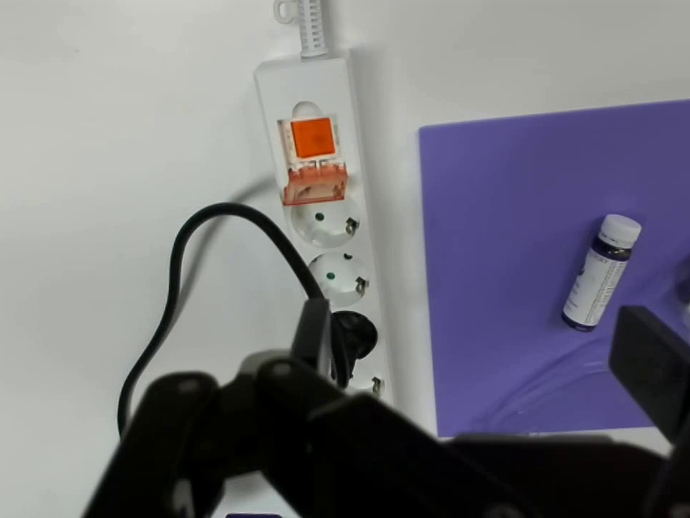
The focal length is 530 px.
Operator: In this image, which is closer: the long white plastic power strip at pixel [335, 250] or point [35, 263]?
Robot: The long white plastic power strip at pixel [335, 250].
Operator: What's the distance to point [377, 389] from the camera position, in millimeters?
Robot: Roughly 385mm.
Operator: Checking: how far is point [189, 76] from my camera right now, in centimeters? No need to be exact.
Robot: Roughly 32cm.
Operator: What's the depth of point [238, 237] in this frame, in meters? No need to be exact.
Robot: Roughly 0.37m.
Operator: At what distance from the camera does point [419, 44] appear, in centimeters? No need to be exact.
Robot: Roughly 30cm.
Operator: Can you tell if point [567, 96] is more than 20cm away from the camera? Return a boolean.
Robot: True
